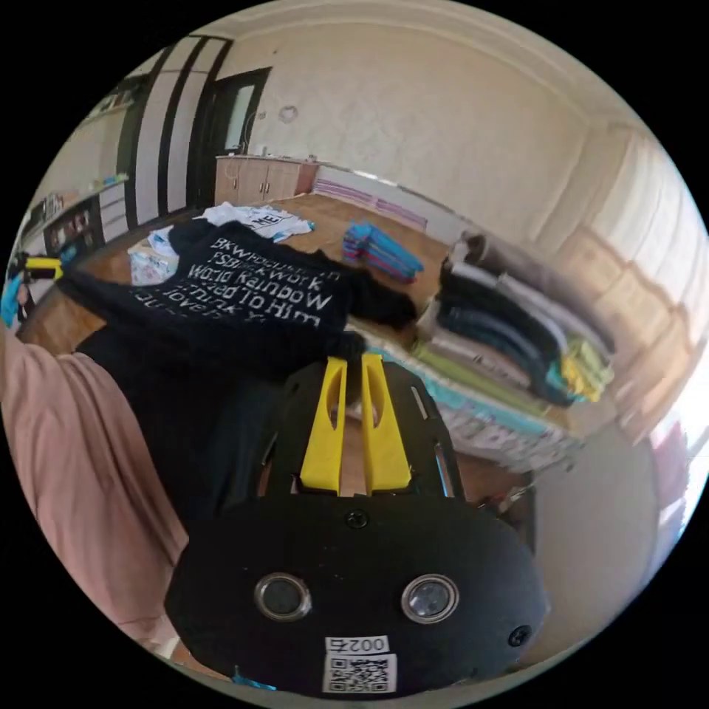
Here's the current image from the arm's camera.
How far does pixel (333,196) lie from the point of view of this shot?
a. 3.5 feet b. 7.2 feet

b

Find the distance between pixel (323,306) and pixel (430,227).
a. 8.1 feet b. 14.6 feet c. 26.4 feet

a

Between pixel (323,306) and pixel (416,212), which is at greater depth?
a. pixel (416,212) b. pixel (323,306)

a

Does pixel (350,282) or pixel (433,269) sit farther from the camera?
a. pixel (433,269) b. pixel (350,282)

a

